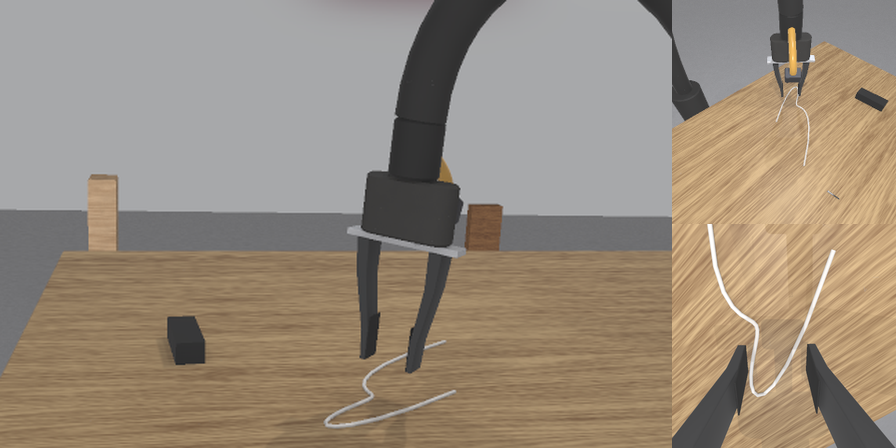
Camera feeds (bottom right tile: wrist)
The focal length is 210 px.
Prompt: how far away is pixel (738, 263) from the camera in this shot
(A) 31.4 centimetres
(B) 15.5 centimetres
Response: (B)

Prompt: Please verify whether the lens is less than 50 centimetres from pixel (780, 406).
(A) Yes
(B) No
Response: (A)

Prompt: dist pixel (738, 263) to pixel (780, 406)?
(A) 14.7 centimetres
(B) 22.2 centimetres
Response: (A)

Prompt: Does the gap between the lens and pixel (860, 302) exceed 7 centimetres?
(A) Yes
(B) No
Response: (A)

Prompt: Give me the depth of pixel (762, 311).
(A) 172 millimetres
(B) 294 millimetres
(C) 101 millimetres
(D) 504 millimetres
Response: (A)

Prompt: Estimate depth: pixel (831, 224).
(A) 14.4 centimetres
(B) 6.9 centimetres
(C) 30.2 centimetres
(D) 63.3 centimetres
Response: (A)

